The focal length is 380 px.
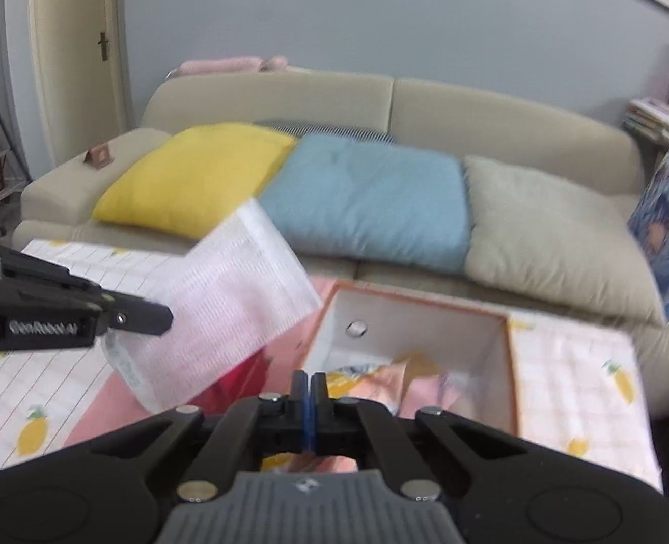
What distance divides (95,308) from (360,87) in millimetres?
1255

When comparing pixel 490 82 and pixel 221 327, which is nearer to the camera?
pixel 221 327

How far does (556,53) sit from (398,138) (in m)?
0.75

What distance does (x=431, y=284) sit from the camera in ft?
2.20

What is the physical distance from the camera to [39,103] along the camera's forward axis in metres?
1.76

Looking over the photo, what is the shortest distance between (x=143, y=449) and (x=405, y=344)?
1.428 ft

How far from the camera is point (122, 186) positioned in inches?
30.53

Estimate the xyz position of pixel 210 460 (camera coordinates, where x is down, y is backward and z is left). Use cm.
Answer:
(3.5, -6.2, 2.3)

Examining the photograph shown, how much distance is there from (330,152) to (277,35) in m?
0.83

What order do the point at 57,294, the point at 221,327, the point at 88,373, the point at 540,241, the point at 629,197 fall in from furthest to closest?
1. the point at 629,197
2. the point at 540,241
3. the point at 88,373
4. the point at 221,327
5. the point at 57,294

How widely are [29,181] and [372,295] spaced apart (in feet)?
8.22

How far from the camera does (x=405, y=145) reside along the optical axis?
3.890 feet

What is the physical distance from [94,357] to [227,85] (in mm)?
1169

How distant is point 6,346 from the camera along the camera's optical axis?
96 mm

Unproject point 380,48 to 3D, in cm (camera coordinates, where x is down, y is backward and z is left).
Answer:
(-83.6, -124.4, -18.0)

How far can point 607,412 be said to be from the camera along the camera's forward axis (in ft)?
1.38

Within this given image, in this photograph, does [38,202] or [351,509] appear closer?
[351,509]

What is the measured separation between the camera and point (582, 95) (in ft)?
3.70

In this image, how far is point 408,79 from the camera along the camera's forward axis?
1.20 meters

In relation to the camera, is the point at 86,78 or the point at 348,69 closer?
the point at 348,69

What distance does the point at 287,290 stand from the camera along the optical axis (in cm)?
25.4

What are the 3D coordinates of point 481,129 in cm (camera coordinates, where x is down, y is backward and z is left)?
(-47.0, -112.9, -48.6)

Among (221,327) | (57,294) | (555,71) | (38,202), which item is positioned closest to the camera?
(57,294)
